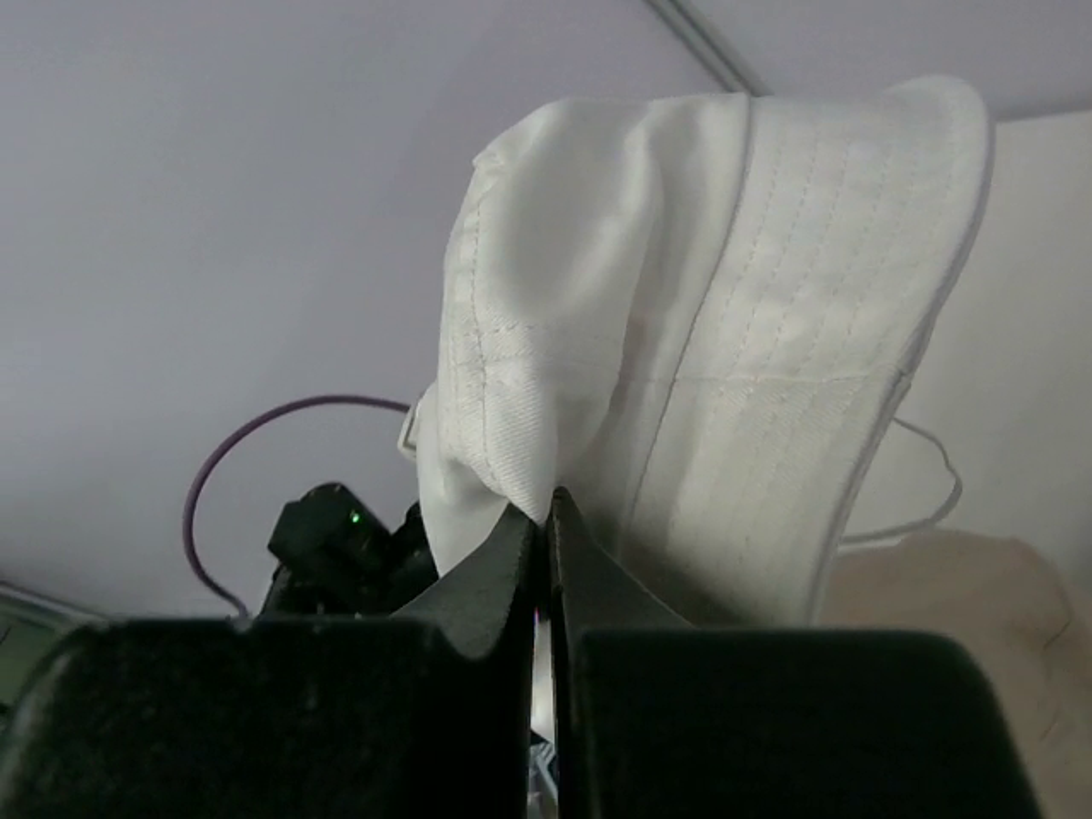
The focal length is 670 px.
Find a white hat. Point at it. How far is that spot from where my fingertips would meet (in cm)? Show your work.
Where the fingertips would meet: at (548, 490), depth ≈ 14.9 cm
White hat: at (695, 285), depth ≈ 15.4 cm
Ahead = object depth − fingertip depth = 15.4 − 14.9 = 0.5 cm
Right of the fingertips ≈ 3.4 cm
Down from the fingertips ≈ -4.7 cm
Distance = √(ahead² + right² + down²) = √(0.5² + 3.4² + (-4.7)²) = 5.8 cm
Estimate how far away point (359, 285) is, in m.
0.81
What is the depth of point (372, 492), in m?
0.89
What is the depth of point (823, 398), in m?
0.14
